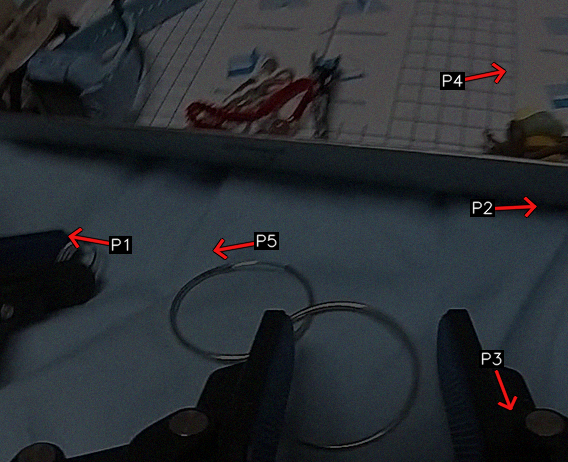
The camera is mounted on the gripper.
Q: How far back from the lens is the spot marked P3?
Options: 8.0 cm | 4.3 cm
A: 8.0 cm
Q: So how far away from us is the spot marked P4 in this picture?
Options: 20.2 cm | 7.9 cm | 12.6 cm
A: 20.2 cm
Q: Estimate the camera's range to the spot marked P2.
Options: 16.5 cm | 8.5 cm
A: 16.5 cm
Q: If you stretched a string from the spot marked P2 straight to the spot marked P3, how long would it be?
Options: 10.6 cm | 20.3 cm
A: 10.6 cm
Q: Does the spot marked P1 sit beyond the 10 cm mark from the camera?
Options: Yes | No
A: Yes
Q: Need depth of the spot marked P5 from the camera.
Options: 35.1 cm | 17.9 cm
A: 17.9 cm
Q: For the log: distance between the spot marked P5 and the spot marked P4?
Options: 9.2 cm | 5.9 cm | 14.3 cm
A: 14.3 cm
